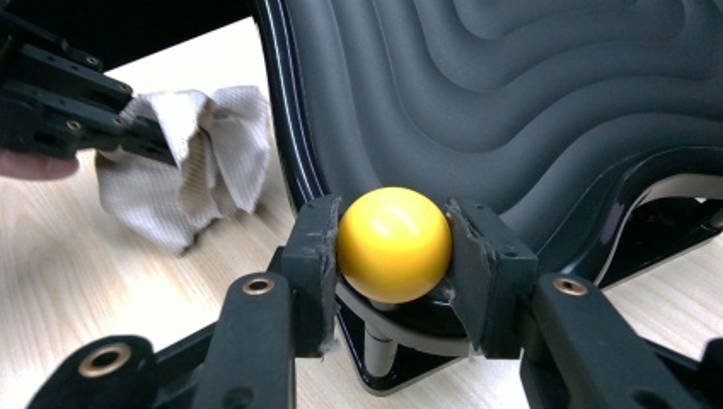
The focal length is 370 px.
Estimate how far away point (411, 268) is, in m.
0.090
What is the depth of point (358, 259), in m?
0.092
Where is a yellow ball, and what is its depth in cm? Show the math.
Position in the image: (394, 234)
Endpoints: (394, 188), (394, 302)
Apparent span = 302 - 188 = 114 px
Physical span ~ 3.0 cm
Depth = focal length * physical span / apparent span = 370 * 3.0 / 114 = 9.7 cm
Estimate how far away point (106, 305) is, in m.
0.233
